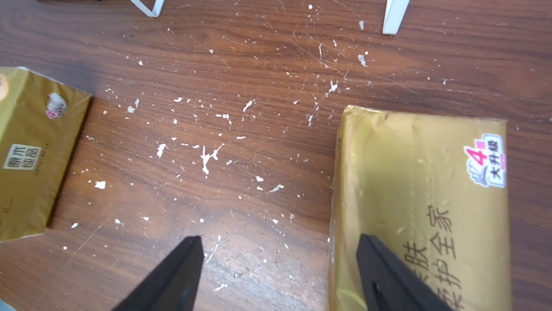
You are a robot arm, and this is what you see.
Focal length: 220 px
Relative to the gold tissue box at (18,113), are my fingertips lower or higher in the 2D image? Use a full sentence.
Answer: In the 2D image, the fingertips appear lower than the gold tissue box at (18,113).
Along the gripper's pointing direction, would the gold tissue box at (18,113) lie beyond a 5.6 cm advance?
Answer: yes
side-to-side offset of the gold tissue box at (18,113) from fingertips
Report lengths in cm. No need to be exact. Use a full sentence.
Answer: Measured sideways from the fingers, the position of the gold tissue box at (18,113) is 26 cm left.
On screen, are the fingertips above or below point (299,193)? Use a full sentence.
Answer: The fingertips appear below point (299,193) in the image.
